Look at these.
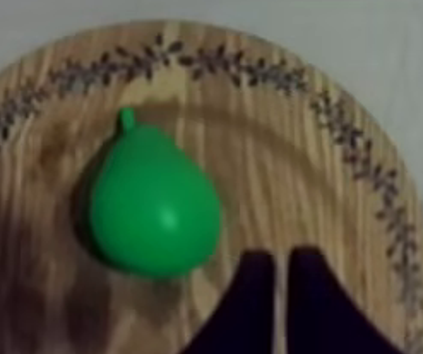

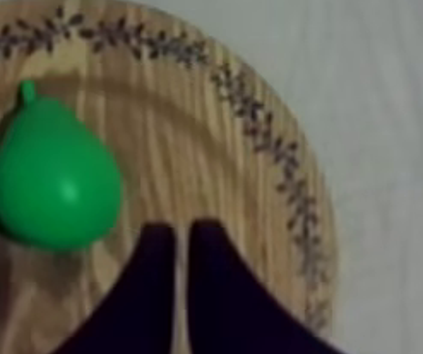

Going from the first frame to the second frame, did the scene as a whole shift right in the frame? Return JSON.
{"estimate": "no"}
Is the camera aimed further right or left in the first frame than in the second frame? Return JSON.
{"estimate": "left"}
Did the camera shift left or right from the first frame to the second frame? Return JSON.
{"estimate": "right"}
